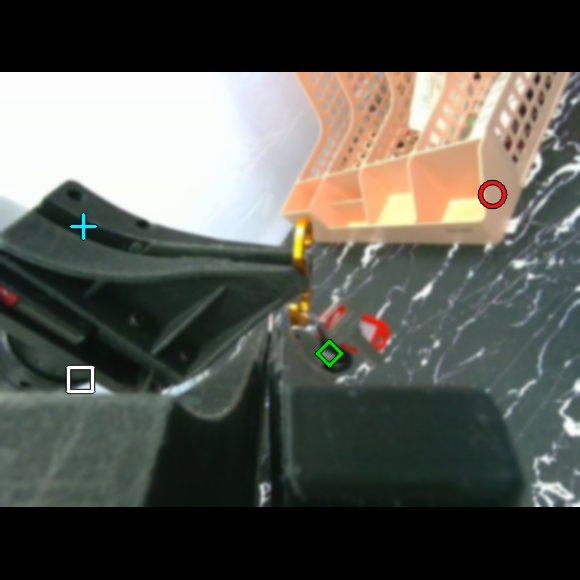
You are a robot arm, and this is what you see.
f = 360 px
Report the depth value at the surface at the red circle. 34 cm
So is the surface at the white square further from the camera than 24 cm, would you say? no
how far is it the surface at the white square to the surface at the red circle 37 cm
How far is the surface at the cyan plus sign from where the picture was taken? 16 cm
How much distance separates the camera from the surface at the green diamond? 17 cm
